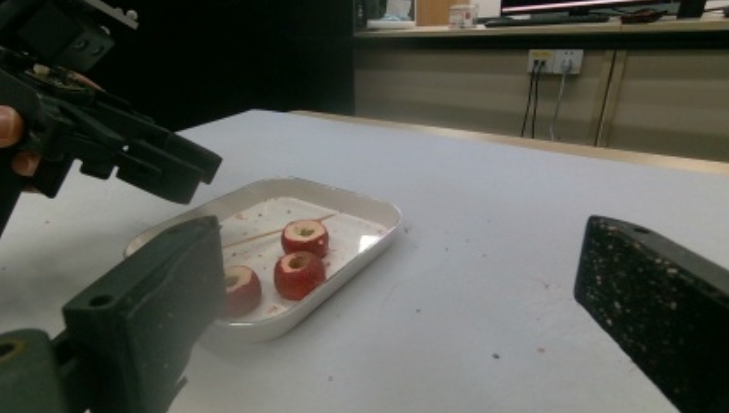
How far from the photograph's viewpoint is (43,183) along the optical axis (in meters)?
0.20

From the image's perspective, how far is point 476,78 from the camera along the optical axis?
4.858 ft

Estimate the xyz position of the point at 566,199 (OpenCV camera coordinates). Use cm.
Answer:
(16.5, -0.6, 31.0)

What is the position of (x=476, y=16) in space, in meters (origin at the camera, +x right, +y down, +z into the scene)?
(0.446, -0.753, 1.505)

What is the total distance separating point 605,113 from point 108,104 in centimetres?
145.5

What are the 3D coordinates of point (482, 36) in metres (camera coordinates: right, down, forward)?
(0.438, -0.635, 1.413)

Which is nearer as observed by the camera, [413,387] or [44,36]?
[413,387]

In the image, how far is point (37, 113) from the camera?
180 millimetres

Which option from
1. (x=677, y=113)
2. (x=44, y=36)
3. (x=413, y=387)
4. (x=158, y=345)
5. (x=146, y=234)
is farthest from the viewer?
(x=677, y=113)

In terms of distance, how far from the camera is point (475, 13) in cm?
149.5

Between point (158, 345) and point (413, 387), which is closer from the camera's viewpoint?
point (158, 345)

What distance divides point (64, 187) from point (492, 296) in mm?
445

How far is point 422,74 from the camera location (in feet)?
5.26

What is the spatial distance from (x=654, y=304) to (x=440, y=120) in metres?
1.64

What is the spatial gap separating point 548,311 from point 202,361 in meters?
0.18

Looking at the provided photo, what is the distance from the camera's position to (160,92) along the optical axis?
1066 millimetres

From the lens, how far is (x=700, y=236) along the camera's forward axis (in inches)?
9.86

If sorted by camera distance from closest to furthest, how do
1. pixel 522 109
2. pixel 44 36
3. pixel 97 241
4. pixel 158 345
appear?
pixel 158 345
pixel 44 36
pixel 97 241
pixel 522 109

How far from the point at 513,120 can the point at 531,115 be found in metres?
0.06

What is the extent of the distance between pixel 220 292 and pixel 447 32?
5.164ft

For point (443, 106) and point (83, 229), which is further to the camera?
point (443, 106)

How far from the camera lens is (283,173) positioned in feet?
1.32

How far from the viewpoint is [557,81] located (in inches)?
52.49
